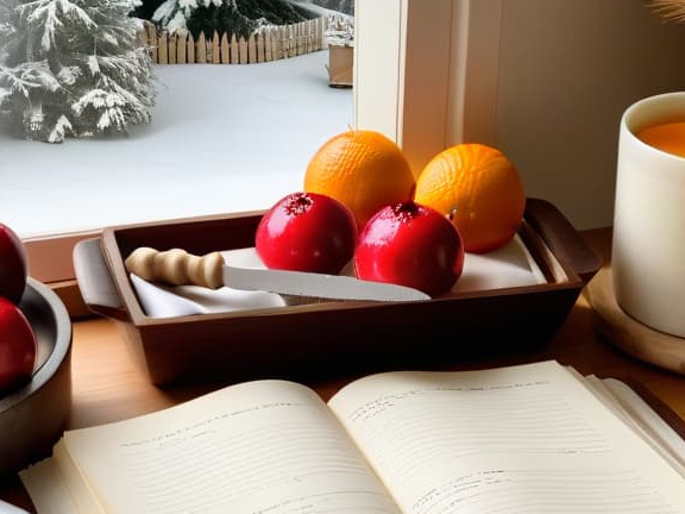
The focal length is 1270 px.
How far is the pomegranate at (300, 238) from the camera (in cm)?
112.1
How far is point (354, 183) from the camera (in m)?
1.192
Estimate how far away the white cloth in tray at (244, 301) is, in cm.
109.8
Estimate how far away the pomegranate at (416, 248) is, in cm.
108.1
